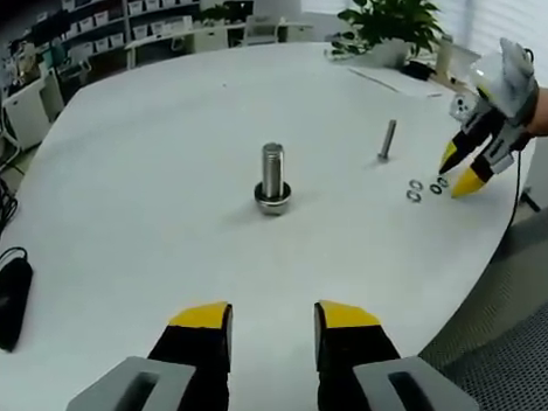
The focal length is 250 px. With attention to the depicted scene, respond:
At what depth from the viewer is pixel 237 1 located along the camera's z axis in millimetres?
2708

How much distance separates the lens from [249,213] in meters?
0.247

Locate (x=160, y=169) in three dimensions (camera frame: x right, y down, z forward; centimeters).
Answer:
(-14.9, -4.6, 29.8)

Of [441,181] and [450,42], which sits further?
[450,42]

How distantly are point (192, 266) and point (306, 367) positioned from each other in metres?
0.125

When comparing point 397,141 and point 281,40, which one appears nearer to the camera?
point 397,141

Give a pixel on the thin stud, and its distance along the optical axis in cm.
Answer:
(387, 140), 29.3 cm

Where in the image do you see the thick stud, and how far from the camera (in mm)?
(272,178), 222 mm

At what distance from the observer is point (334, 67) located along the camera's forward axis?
27.47 inches

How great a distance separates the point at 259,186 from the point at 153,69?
0.816m

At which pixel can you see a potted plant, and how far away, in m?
[389, 19], 0.654 m

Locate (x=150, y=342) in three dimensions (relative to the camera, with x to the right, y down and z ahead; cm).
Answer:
(-9.3, 10.6, 15.0)

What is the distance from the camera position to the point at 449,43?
2.487 ft

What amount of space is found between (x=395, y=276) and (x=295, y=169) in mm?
169

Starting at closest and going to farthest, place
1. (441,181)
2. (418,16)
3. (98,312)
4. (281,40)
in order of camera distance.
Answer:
(98,312), (441,181), (418,16), (281,40)

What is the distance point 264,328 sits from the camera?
166 mm

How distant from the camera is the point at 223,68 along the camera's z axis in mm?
664

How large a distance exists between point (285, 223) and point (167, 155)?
20.1 cm

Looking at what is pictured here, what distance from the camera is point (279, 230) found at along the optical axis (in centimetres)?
23.1

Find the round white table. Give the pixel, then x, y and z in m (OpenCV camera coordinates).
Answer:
[150, 168], at (-0.167, -0.048, 0.301)

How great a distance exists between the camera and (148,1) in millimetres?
2979
